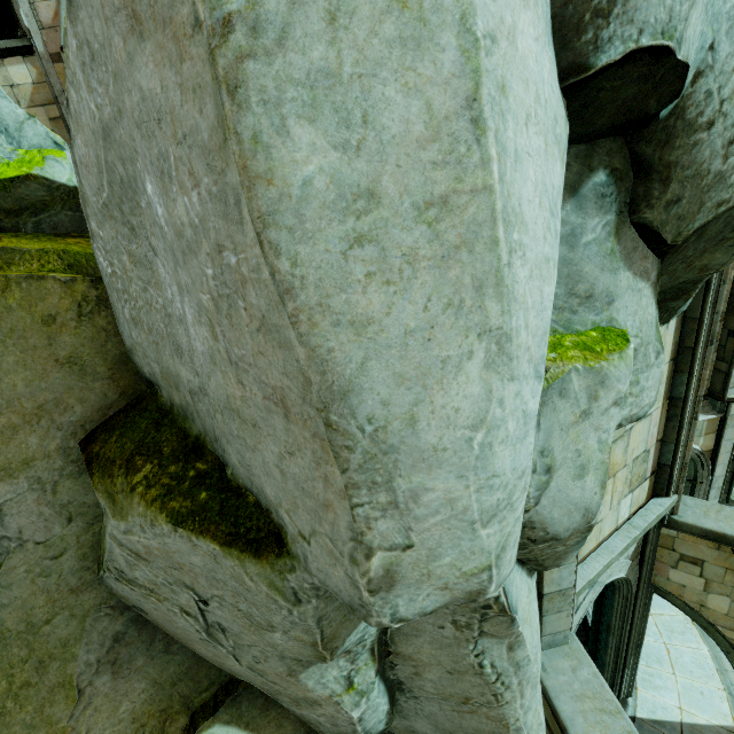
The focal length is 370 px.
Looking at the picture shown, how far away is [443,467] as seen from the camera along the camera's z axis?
147cm

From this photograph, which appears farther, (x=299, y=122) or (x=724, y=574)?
(x=724, y=574)

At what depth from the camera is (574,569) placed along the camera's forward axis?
505 centimetres

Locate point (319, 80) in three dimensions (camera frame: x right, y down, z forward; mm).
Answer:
(-150, -902, 1156)

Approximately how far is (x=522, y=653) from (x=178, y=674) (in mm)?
3206

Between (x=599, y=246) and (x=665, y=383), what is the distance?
5.40 meters

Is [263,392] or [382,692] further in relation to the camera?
[382,692]

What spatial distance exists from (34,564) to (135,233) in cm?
299

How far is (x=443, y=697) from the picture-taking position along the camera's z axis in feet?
11.7

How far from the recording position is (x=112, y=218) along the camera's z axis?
8.03 feet

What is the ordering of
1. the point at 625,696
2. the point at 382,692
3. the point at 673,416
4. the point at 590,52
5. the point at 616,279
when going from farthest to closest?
the point at 625,696 > the point at 673,416 > the point at 382,692 > the point at 616,279 > the point at 590,52

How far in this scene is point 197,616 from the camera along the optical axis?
9.50 ft

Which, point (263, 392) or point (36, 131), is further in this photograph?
point (36, 131)

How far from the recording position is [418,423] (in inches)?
55.7

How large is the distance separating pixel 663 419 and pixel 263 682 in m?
7.40

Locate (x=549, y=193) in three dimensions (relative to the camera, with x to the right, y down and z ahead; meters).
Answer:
(0.82, -0.78, 1.64)

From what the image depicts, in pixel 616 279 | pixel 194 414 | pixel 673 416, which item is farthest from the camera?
pixel 673 416

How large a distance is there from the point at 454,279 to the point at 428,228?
20cm

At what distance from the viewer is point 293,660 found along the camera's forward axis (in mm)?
2914

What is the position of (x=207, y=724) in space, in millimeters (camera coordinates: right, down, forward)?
(-1522, 3398, 3490)

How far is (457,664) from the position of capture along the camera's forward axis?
3.21m

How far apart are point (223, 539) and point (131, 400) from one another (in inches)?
71.8

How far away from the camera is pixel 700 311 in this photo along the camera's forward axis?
582 cm
